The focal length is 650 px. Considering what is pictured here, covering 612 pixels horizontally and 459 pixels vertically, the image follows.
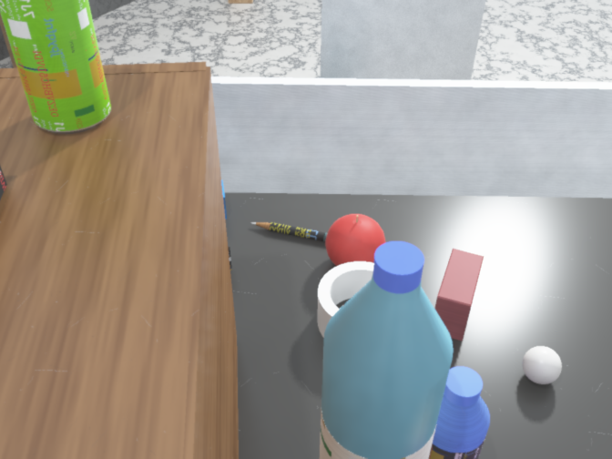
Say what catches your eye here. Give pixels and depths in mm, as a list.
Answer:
- marker (293,230): 871 mm
- bottle (384,364): 404 mm
- block (458,290): 717 mm
- ball (542,365): 671 mm

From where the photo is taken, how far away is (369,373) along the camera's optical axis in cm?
40.8

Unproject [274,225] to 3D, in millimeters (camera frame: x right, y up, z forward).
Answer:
(-43, 6, 878)

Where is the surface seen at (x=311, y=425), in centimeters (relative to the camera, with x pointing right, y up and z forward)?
(0.6, -19.9, 65.5)

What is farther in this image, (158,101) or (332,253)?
(332,253)

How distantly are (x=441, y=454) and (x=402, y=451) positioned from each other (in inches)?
4.33

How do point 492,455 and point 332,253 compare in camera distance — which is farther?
point 332,253

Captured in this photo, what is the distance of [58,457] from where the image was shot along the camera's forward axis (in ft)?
0.854

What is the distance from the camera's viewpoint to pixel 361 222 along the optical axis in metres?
0.793

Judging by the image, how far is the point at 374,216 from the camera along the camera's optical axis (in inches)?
35.92

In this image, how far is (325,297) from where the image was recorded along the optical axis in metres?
0.726

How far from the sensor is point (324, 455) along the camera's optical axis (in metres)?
0.505

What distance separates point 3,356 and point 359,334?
20.5 centimetres

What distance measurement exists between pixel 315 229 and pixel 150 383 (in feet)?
2.004

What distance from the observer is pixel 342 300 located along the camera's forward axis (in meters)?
0.787

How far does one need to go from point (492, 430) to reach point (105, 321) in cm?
47.0

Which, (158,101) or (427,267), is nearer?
(158,101)

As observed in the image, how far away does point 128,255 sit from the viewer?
1.153 feet
